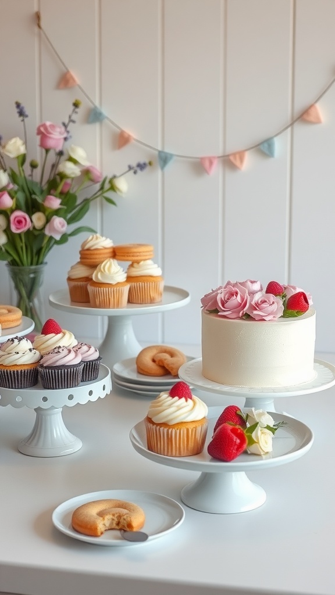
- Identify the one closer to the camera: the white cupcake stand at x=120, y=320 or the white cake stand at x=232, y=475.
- I'd say the white cake stand.
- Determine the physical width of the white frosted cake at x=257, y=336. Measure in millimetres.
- I'd put it at 156 millimetres.
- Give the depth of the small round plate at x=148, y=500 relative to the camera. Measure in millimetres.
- Estimated at 1385 millimetres.
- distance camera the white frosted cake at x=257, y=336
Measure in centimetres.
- I'd estimate 150.6 centimetres.
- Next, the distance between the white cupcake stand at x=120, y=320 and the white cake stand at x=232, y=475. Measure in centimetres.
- Approximately 68.1 centimetres.
